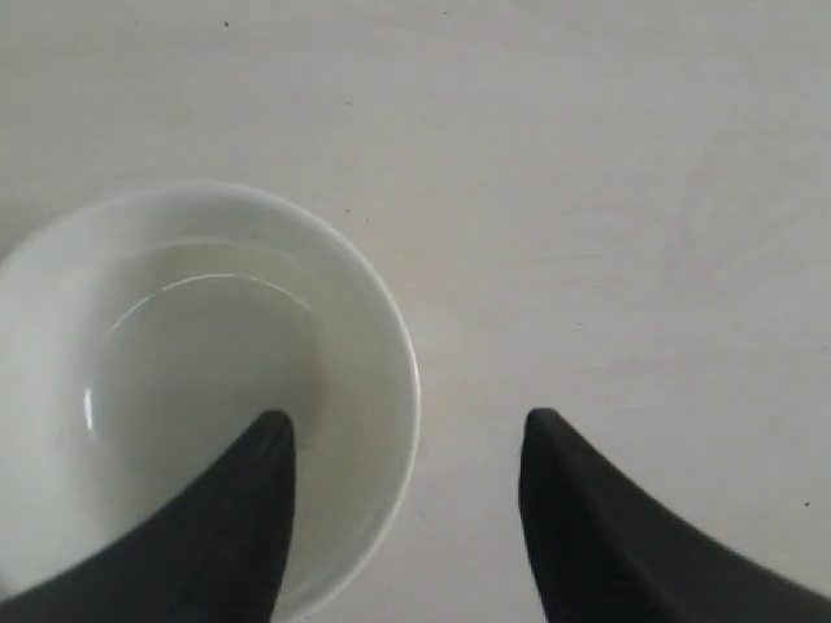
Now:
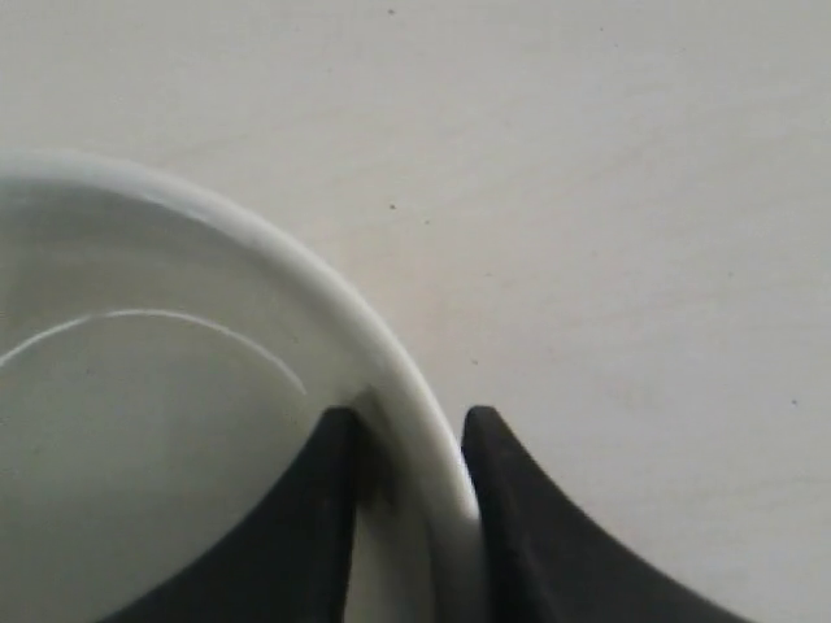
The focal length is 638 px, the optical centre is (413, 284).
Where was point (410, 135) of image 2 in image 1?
[362, 176]
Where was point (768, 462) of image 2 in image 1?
[570, 365]
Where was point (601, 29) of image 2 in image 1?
[468, 120]
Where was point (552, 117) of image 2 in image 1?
[442, 167]
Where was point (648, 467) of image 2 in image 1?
[501, 368]
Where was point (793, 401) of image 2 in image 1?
[583, 330]
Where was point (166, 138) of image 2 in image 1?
[223, 176]
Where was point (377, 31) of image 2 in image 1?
[344, 119]
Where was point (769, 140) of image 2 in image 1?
[563, 181]
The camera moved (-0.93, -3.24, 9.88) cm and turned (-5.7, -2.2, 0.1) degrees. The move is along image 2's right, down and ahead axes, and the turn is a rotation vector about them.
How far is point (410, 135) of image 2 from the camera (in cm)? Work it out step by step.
In image 1: (362, 176)
Lens distortion: small
Without the rotation = (362, 176) rotated by (5.7, 2.2, -0.1) degrees = (386, 110)
Parallax in y = 110 − 135 = -25 px
Pixels from centre = 110 − 284 = -174 px
Depth = (focal length × move down − pixels from centre × move ahead) / parallax = (638 × (-3.24) − (-174) × 9.88) / (-25) = (-2067.12 − (-1719.12)) / (-25) = -348 / (-25) = 13.9 cm
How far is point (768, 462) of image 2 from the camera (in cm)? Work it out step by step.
In image 1: (570, 365)
Lens distortion: small
Without the rotation = (570, 365) rotated by (5.7, 2.2, -0.1) degrees = (595, 301)
Parallax in x = 595 − 768 = -173 px
Pixels from centre = 595 − 413 = 182 px
Depth = (focal length × move right − pixels from centre × move ahead) / parallax = (638 × (-0.93) − 182 × 9.88) / (-173) = (-593.34 − 1798.16) / (-173) = -2391.5 / (-173) = 13.8 cm
